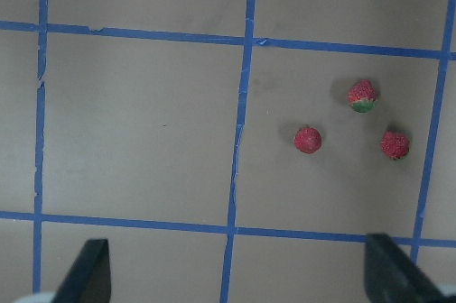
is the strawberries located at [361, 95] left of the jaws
Nope
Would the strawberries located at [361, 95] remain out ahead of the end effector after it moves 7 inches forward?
Yep
